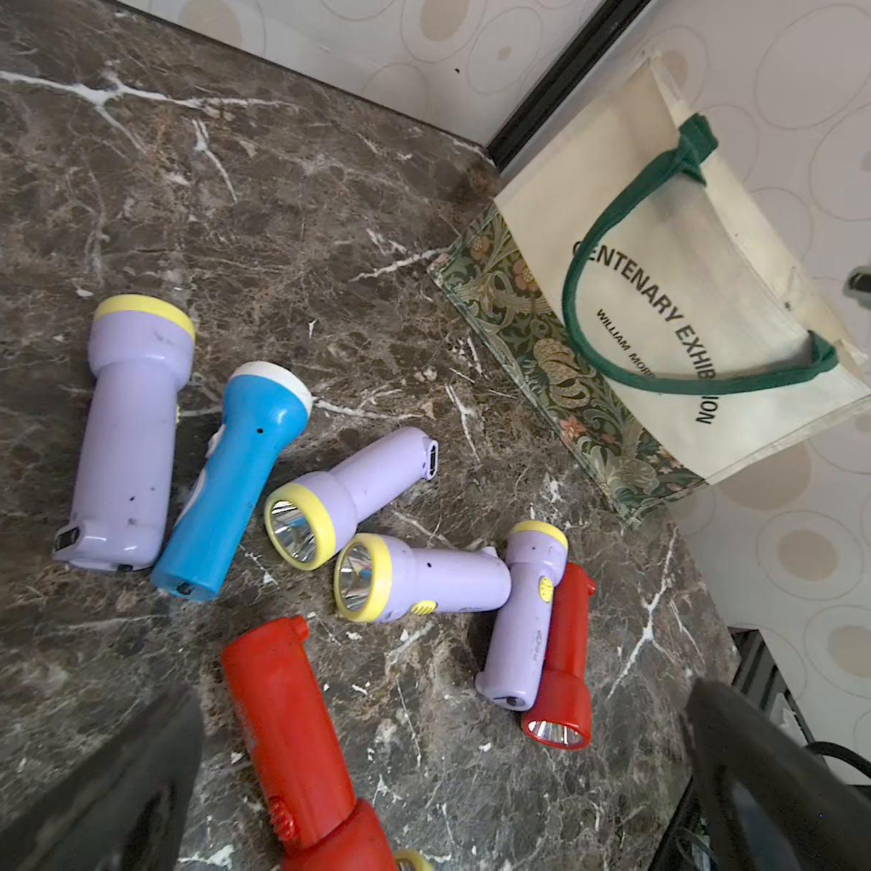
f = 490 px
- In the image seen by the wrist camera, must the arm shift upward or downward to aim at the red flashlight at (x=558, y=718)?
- down
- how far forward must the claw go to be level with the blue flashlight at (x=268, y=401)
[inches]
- 7.0in
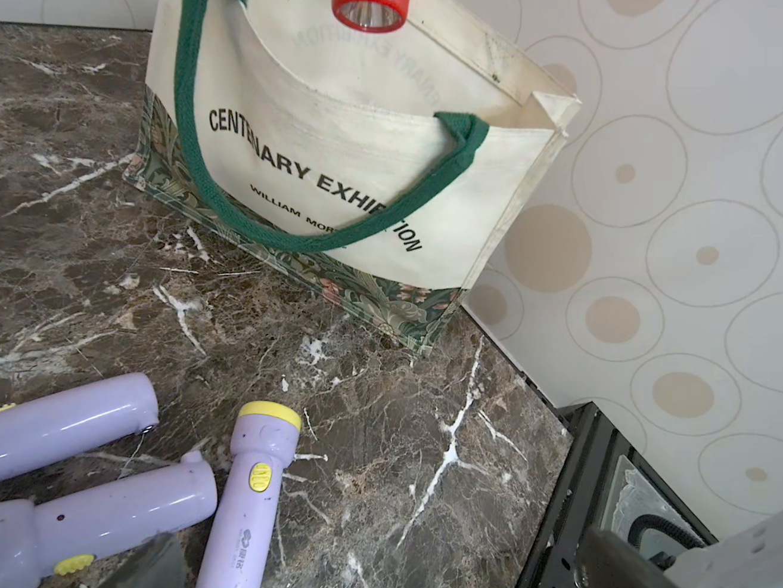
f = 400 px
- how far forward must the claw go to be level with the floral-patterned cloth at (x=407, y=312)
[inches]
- 12.2in
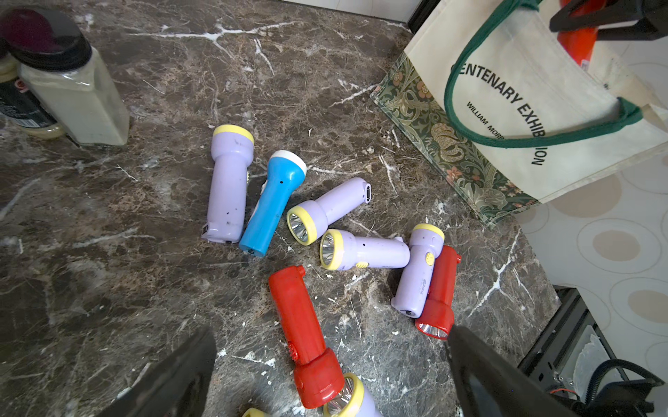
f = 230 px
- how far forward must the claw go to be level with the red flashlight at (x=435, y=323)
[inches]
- 5.3in
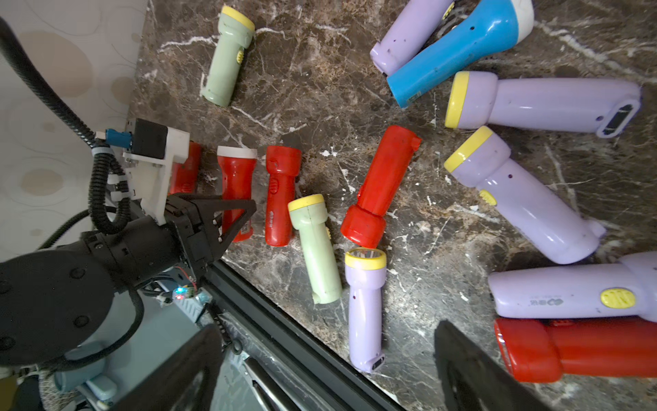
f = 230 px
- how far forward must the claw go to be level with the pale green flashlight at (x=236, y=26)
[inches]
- 12.6in
